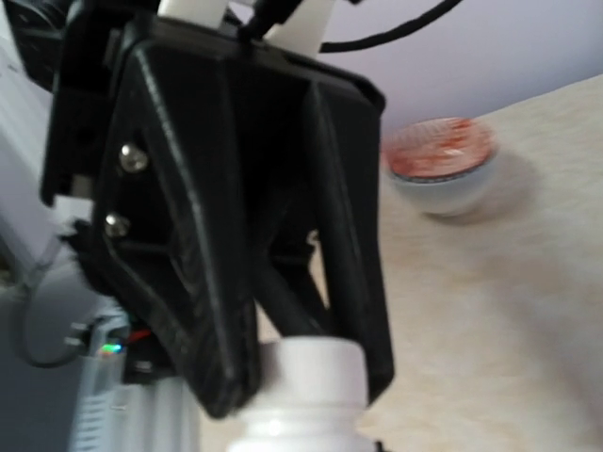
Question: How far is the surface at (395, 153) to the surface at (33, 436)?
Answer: 0.494 m

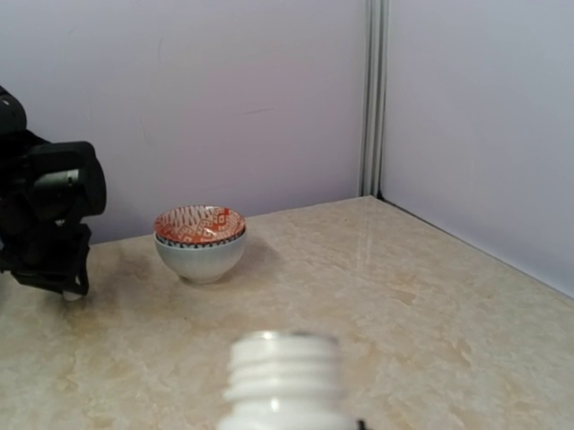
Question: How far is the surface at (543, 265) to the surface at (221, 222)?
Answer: 0.470 m

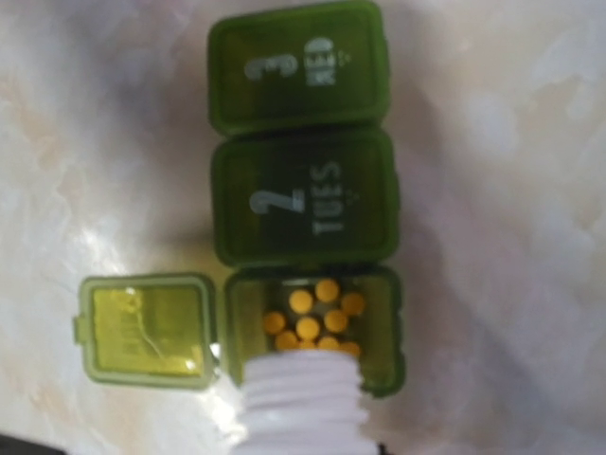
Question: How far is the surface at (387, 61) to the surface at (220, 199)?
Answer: 0.047 m

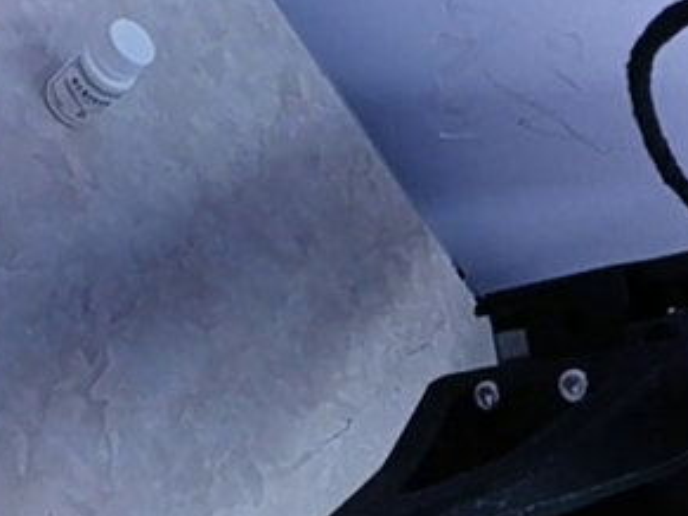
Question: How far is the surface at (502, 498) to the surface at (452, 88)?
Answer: 0.643 m

